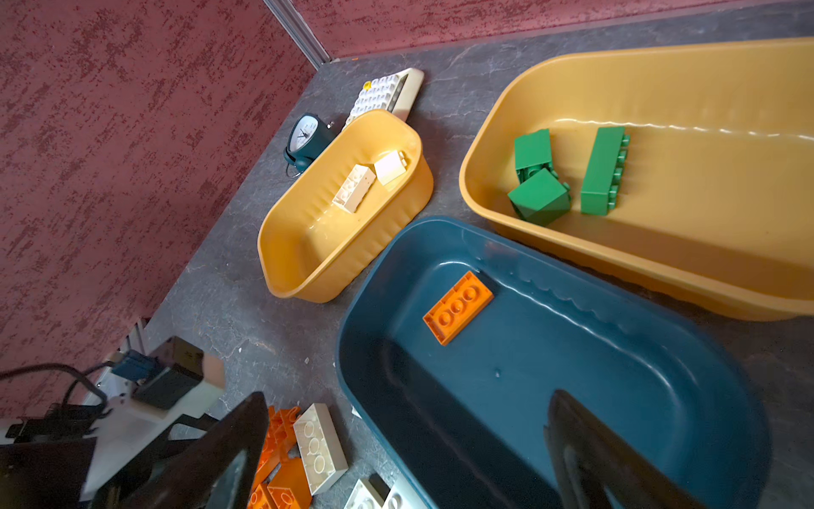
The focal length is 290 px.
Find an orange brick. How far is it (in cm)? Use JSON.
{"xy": [464, 301], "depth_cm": 26.9}
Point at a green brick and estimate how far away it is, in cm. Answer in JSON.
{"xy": [609, 154], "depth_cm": 23.4}
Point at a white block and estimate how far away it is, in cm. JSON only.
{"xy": [318, 440], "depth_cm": 27.7}
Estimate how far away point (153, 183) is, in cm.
59.3
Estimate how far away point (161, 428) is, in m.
0.200
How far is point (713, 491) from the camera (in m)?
0.140
